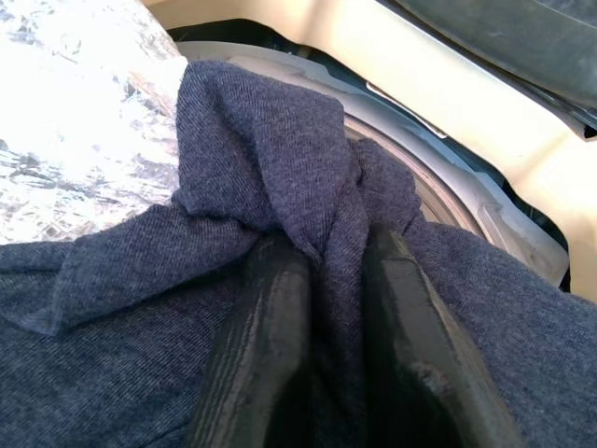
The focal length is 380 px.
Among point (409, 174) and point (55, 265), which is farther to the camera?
point (409, 174)

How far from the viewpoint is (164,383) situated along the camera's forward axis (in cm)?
7.2

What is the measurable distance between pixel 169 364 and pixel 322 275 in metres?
0.03

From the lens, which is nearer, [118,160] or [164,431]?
[164,431]

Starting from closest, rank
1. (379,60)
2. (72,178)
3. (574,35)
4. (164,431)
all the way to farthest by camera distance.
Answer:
(164,431) < (72,178) < (574,35) < (379,60)

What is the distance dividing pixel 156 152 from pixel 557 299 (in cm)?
10.7

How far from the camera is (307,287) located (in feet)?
0.22

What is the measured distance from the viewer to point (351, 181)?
0.09 meters

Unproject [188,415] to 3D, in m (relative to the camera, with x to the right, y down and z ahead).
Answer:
(-0.020, 0.037, 0.071)

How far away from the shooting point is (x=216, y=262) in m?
0.08

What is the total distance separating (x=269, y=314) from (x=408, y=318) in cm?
2.2

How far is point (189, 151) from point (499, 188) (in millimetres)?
368

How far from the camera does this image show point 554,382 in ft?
0.26

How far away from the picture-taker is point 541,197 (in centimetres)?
32.9

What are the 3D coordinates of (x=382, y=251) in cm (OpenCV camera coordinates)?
(1.7, 0.6, 7.5)

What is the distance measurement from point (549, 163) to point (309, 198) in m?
0.32

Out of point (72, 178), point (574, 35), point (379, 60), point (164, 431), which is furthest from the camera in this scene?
point (379, 60)

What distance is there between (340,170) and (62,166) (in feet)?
0.23

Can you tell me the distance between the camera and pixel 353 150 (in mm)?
99

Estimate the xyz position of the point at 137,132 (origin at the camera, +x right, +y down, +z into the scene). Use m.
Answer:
(-0.041, -0.023, 0.097)

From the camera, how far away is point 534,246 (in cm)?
34.6

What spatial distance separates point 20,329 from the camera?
77 millimetres

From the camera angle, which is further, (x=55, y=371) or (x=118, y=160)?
(x=118, y=160)
